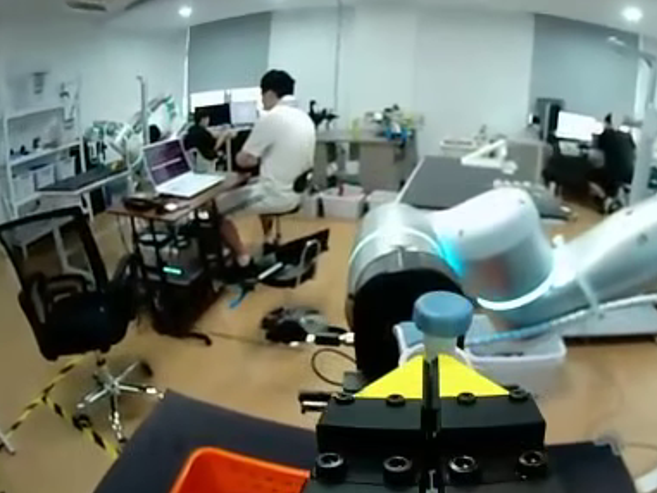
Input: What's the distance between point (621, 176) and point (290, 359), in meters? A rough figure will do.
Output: Approximately 3.84m.
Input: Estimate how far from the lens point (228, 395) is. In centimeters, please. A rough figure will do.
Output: Approximately 152cm.
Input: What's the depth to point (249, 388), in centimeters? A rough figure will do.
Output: Approximately 156cm.
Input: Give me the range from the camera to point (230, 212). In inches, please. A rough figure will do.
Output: Approximately 92in.
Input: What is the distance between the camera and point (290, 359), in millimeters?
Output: Approximately 1751mm.
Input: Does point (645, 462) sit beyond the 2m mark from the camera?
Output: No.
